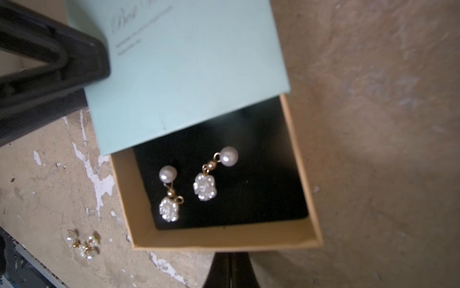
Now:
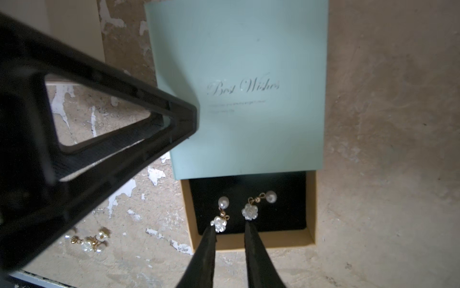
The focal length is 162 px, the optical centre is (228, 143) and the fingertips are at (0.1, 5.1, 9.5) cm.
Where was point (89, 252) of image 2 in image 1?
[88, 259]
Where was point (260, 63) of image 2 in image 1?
out of view
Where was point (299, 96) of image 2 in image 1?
out of view
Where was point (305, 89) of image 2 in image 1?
out of view
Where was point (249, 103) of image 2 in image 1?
[154, 20]
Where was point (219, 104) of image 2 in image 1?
[125, 38]
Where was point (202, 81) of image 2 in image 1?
[107, 18]
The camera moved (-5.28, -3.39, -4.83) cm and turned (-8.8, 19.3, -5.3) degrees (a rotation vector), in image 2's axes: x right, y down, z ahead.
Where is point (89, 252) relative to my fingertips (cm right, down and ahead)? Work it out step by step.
In image 1: (88, 259)
Lens distortion: small
With the camera's turn undone = (88, 259) rotated by (8.8, -19.3, 5.3) degrees = (-39, 249)
Disparity in x = -39 − 89 = -128 px
Pixels from centre = -39 − 228 = -267 px
Depth = (focal length × move right − pixels from centre × move ahead) / disparity = (162 × (-5.28) − (-267) × (-4.83)) / (-128) = (-855.36 − 1289.61) / (-128) = -2144.97 / (-128) = 16.8 cm
Right of the camera ≈ -14.5 cm
Down from the camera ≈ 10.6 cm
From the fingertips = (right, down, depth) − fingertips = (-14.5, 10.6, 16.8) − (0.1, 5.1, 9.5) = (-14.6, 5.5, 7.3) cm
Between the fingers? no
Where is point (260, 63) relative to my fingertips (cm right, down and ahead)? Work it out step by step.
In image 1: out of view, so can't triangulate
Depth ≈ 8.5 cm
Right of the camera ≈ 1.7 cm
Down from the camera ≈ -3.9 cm
From the fingertips = (right, down, depth) − fingertips = (1.7, -3.9, 8.5) − (0.1, 5.1, 9.5) = (1.6, -9.0, -1.0) cm
Between the fingers? no
